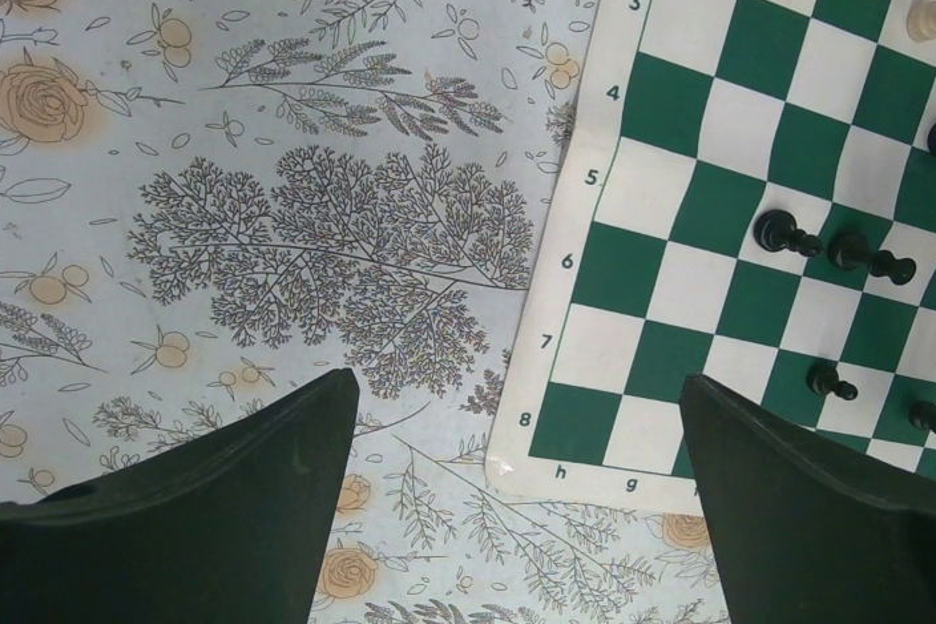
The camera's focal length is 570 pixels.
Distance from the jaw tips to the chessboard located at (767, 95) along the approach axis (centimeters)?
15.5 cm
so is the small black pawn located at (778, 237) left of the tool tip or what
Nope
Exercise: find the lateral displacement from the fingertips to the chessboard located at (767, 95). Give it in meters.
0.108 m right
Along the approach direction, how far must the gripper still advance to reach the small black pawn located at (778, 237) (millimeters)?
111 mm
